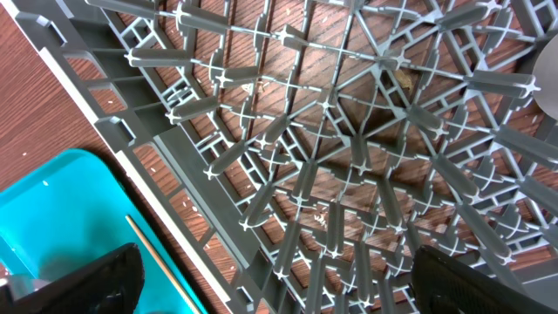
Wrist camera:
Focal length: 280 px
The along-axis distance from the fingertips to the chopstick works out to 0.224 meters.
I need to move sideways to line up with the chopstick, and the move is 0.174 meters left.
